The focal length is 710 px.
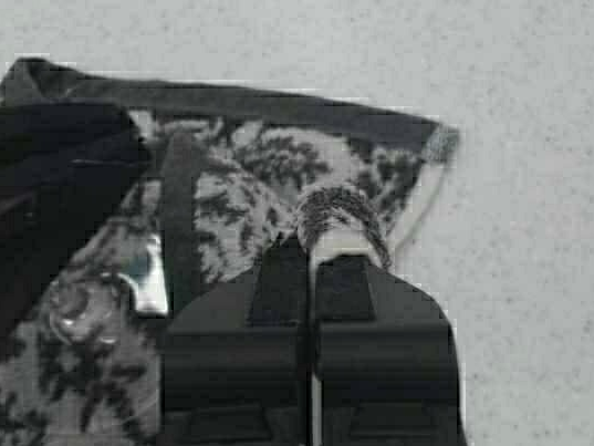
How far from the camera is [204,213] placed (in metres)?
0.232

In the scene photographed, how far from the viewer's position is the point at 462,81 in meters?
0.241

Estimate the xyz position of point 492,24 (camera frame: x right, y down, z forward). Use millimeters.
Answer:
(70, -71, 248)

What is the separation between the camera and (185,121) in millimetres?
258

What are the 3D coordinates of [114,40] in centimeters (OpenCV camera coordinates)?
(-7.3, -7.3, 28.6)

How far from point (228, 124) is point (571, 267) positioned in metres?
0.126

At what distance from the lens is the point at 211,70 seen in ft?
0.878

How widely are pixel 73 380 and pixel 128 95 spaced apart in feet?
0.351

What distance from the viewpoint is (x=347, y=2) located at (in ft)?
0.877

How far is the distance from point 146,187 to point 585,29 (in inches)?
6.35

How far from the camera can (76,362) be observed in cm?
22.3

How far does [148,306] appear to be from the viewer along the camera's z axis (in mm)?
226

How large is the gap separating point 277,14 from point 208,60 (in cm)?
3.2

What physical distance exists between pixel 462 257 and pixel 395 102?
62 mm

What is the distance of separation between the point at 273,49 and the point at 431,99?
0.212 feet

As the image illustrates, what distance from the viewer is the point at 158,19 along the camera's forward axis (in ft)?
0.936

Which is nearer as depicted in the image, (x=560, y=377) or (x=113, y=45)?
(x=560, y=377)

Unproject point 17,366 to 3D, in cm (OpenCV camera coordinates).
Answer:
(-8.6, 4.4, 22.5)

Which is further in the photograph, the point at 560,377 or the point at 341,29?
the point at 341,29

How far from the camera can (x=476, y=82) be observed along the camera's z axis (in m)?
0.239
